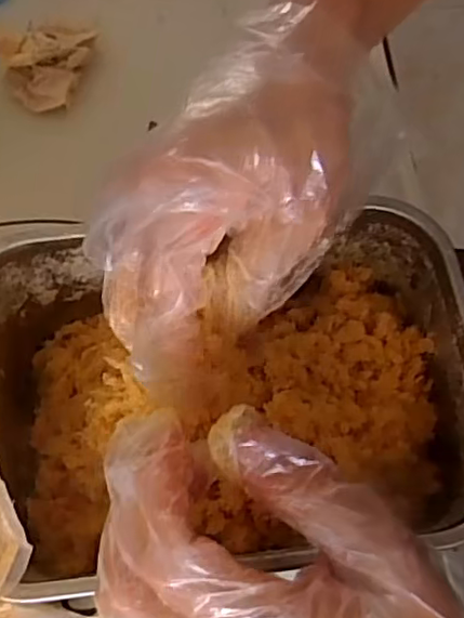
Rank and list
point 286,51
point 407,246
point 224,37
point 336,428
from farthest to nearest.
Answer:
point 224,37
point 407,246
point 336,428
point 286,51

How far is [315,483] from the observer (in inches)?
7.41

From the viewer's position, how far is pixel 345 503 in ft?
0.619

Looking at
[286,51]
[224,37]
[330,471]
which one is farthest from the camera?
[224,37]

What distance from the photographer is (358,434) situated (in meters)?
0.289

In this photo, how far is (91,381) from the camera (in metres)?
0.325

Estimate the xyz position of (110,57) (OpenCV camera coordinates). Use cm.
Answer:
(-8.8, -18.2, 48.9)

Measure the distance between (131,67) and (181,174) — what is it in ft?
1.087

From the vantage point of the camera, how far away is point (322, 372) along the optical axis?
0.302 meters

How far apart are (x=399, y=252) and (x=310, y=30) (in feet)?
0.418

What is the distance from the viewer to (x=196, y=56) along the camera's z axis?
1.598 ft

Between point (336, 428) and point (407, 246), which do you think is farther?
point (407, 246)

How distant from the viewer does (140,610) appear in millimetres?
178

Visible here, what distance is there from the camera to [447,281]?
29.0cm

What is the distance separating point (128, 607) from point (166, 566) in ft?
0.084

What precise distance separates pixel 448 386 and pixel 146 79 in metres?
0.329

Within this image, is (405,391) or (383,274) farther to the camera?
(383,274)

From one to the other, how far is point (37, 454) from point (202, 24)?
322 mm

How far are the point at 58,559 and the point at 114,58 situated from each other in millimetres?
352

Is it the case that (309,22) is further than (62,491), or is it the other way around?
(62,491)

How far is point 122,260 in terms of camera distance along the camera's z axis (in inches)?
8.84

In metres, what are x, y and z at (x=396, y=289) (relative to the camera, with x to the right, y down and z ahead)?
(0.084, -0.010, 0.338)

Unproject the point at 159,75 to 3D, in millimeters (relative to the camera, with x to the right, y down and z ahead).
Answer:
(-53, -171, 495)
